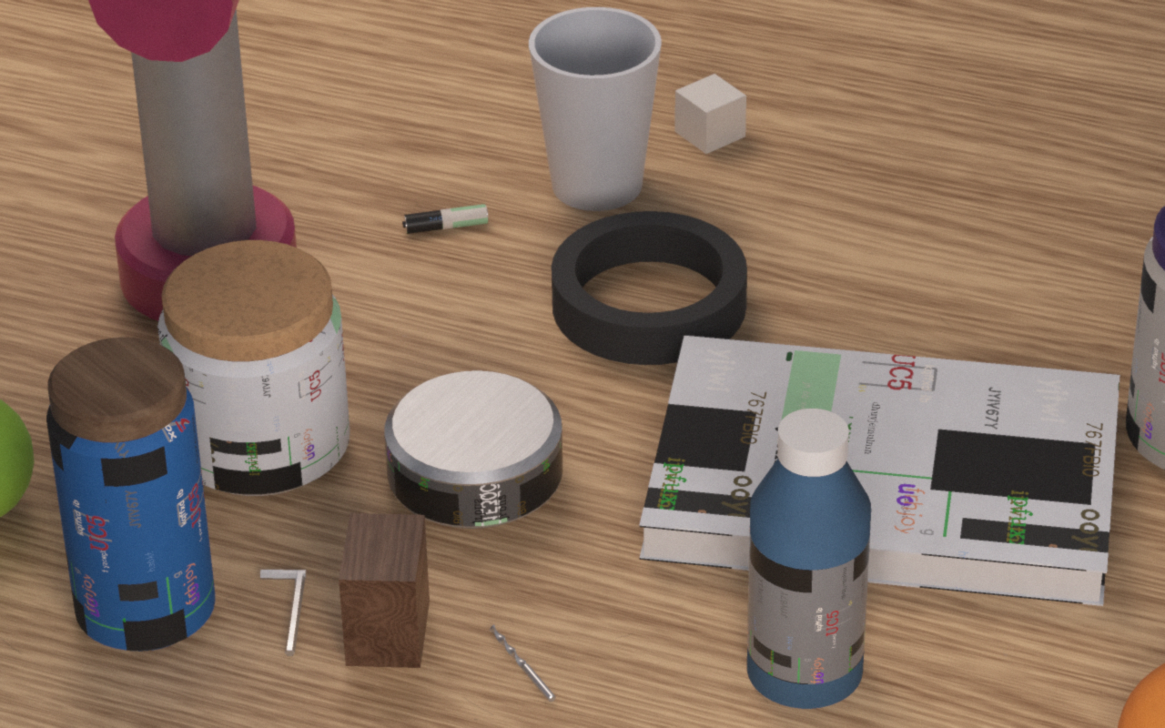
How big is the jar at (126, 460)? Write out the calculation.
Actual size ≈ 14.6 cm
Edges: (109, 339), (153, 649)
Apparent size = √((153 - 109)² + (649 - 339)²) = 313 px
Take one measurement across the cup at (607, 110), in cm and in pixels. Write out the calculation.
Actual size ≈ 6.0 cm
Edges: (538, 101), (651, 116)
Apparent size = √((651 - 538)² + (116 - 101)²) = 114 px
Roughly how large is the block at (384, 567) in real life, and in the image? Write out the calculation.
Actual size ≈ 6.9 cm
Edges: (384, 514), (384, 666)
Apparent size = 666 - 514 = 152 px
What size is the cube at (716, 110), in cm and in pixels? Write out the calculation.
Actual size ≈ 4.3 cm
Edges: (675, 128), (745, 98)
Apparent size = √((745 - 675)² + (128 - 98)²) = 76 px
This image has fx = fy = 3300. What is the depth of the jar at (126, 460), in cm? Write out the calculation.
Depth = focal length × actual size / apparent size = 3300 × 14.6 / 313 = 153.9 cm
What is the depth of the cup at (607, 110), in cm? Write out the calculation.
Depth = focal length × actual size / apparent size = 3300 × 6.0 / 114 = 173.7 cm
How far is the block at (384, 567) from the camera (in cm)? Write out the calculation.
Depth = focal length × actual size / apparent size = 3300 × 6.9 / 152 = 149.8 cm
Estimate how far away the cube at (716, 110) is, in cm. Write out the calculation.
Depth = focal length × actual size / apparent size = 3300 × 4.3 / 76 = 186.7 cm
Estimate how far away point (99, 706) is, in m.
1.475
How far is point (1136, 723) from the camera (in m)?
1.381
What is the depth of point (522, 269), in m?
1.730
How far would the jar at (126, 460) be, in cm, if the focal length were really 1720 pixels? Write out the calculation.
Depth = focal length × actual size / apparent size = 1720 × 14.6 / 313 = 80.2 cm
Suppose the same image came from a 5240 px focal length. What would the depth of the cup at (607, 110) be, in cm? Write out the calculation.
Depth = focal length × actual size / apparent size = 5240 × 6.0 / 114 = 275.8 cm
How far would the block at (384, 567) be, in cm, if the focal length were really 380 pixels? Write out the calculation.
Depth = focal length × actual size / apparent size = 380 × 6.9 / 152 = 17.2 cm
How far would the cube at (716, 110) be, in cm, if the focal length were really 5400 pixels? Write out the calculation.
Depth = focal length × actual size / apparent size = 5400 × 4.3 / 76 = 305.5 cm
